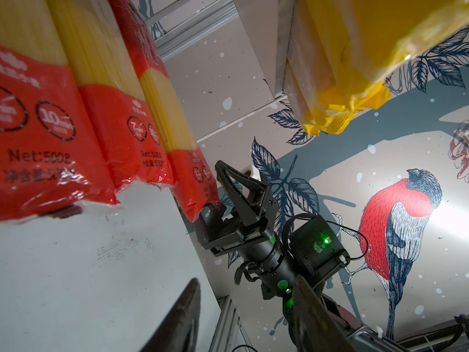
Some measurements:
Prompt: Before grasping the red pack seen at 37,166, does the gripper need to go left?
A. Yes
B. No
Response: A

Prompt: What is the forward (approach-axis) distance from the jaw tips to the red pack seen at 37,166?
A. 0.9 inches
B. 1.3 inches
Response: A

